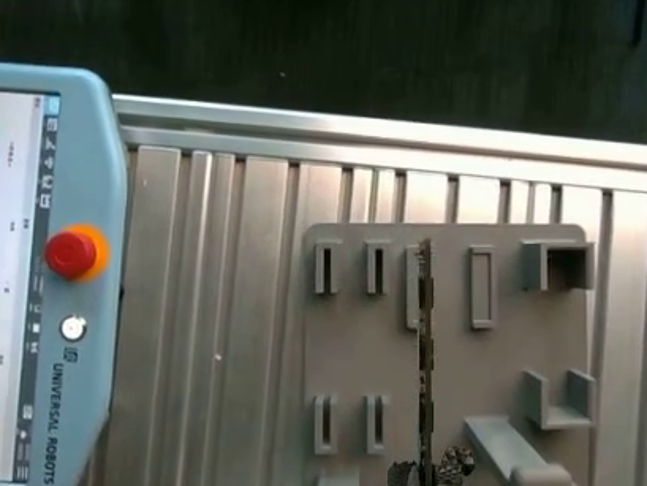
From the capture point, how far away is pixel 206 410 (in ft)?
1.524

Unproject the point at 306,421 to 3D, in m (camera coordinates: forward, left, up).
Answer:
(0.455, 0.012, -0.128)

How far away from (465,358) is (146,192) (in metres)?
0.262

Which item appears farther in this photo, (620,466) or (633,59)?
(633,59)

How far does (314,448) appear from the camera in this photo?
1.412 feet

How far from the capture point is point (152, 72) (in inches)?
51.12

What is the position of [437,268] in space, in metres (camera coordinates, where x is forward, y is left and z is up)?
(0.451, -0.083, -0.018)

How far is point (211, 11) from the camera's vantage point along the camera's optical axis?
4.246ft

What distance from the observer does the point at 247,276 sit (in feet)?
1.522

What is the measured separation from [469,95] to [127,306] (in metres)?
0.968

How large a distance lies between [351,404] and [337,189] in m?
0.156

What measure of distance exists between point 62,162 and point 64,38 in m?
1.019

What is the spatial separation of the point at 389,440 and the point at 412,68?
0.963 metres

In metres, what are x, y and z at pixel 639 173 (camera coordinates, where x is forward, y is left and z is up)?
(0.455, -0.241, 0.053)

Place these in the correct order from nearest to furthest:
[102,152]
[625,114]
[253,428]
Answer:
[102,152] → [253,428] → [625,114]

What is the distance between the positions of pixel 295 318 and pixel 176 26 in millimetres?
1013

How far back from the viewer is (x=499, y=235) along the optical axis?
452 mm

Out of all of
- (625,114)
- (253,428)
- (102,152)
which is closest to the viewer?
(102,152)

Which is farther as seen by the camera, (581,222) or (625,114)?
(625,114)

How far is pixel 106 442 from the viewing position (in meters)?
0.468

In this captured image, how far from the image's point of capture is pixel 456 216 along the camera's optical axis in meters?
0.461

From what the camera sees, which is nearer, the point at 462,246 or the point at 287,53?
the point at 462,246

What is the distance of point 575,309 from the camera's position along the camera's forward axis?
448 millimetres
